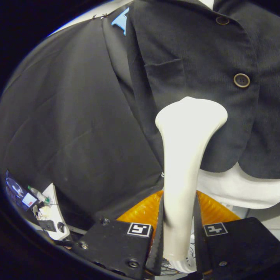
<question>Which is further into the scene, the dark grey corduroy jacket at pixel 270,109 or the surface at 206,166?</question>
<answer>the surface at 206,166</answer>
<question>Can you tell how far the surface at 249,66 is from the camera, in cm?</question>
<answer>8.2 cm</answer>
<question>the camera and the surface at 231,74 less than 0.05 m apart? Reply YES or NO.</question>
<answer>NO</answer>
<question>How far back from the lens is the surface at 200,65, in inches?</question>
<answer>5.1 in</answer>
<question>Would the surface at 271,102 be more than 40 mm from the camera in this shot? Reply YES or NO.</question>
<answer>YES</answer>
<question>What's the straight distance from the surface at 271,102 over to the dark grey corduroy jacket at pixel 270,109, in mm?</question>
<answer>12 mm</answer>
